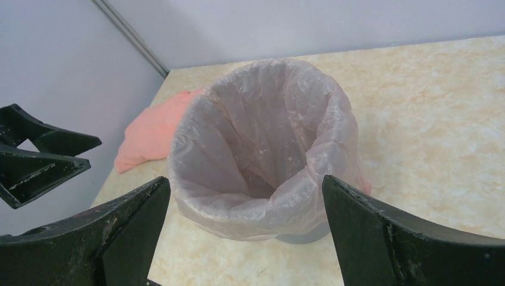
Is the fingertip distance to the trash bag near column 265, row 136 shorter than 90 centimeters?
yes
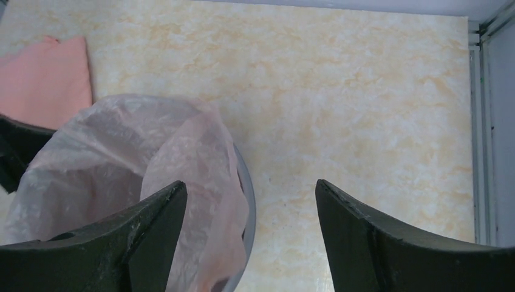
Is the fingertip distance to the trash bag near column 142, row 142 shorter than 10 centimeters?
no
